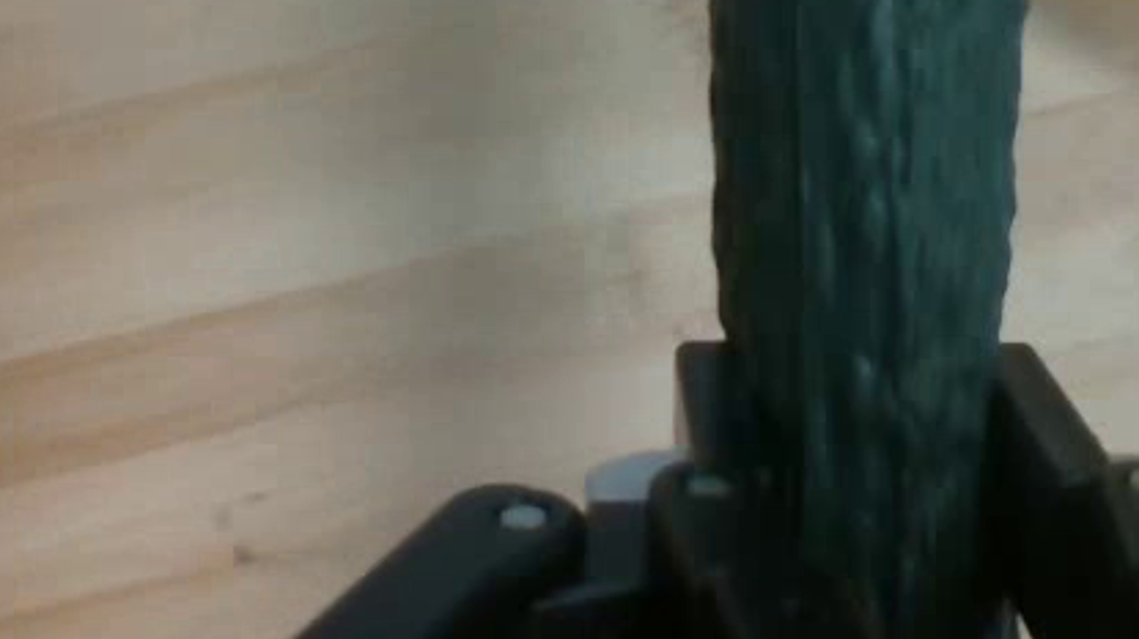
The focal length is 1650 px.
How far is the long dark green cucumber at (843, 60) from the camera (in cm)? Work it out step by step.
Actual size ≈ 2.9 cm
Opposite edges: (713, 55), (1020, 68)
Size in the image = √((1020 - 713)² + (68 - 55)²) = 307 px
Depth = focal length × actual size / size in the image = 1650 × 2.9 / 307 = 15.6 cm
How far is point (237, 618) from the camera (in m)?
0.32
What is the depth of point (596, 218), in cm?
33.3
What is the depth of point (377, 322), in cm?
32.8
